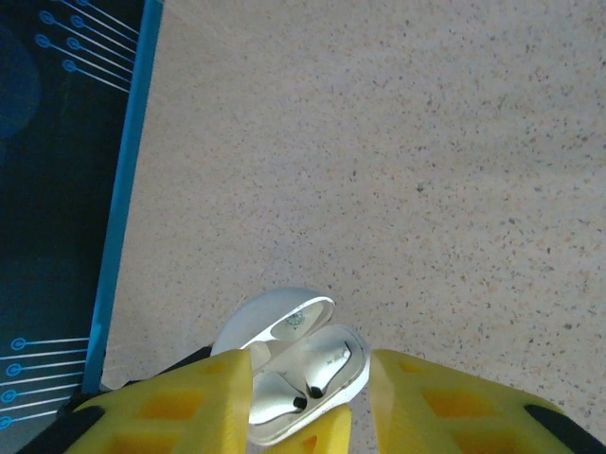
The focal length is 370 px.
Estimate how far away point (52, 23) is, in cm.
55.7
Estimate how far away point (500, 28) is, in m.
0.280
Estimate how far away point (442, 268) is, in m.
0.279
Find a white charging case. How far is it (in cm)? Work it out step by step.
Location: (285, 330)
Opposite edges: (254, 299), (321, 414)
Size in pixels = sqrt((321 - 254)^2 + (414 - 299)^2) = 133 px
Physical size: about 4.2 cm
Depth = focal length * physical size / size in pixels = 370 * 4.2 / 133 = 11.7 cm
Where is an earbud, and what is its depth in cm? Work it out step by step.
Location: (276, 399)
Opposite edges: (266, 374), (279, 415)
Size in pixels = sqrt((279 - 266)^2 + (415 - 374)^2) = 43 px
Physical size: about 1.2 cm
Depth = focal length * physical size / size in pixels = 370 * 1.2 / 43 = 10.3 cm
